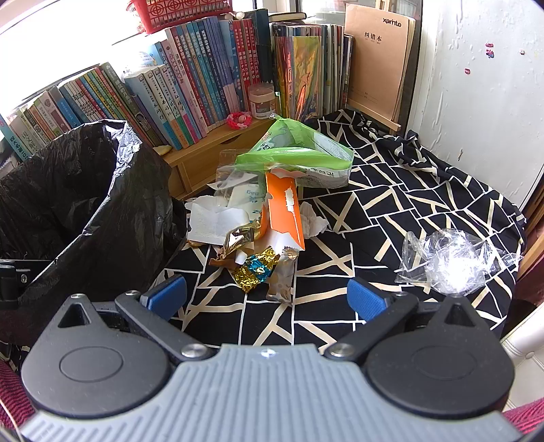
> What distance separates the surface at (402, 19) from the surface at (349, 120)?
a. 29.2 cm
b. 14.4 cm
a
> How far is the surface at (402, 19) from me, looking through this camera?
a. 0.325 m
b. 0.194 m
a
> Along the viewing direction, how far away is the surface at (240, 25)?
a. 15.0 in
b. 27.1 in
a
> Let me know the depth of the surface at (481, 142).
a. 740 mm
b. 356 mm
b
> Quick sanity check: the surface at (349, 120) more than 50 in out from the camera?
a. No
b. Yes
a
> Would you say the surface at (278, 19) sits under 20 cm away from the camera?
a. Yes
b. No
b
